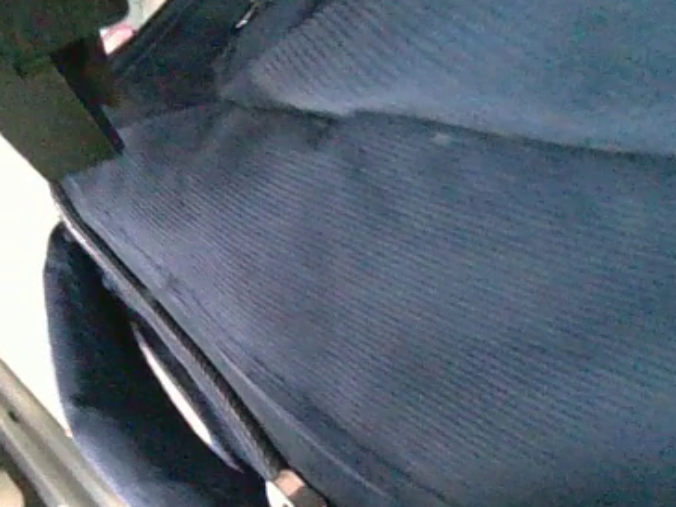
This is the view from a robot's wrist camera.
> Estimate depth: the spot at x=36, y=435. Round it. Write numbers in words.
Sixteen inches
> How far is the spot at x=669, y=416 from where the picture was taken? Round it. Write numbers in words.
Three inches
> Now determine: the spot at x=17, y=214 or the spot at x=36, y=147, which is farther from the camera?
The spot at x=17, y=214
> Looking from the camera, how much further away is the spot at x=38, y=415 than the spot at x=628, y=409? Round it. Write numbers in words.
Thirteen inches
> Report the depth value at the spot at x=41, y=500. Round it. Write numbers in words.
Fifteen inches
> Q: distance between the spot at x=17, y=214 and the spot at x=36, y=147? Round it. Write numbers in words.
Eighteen inches
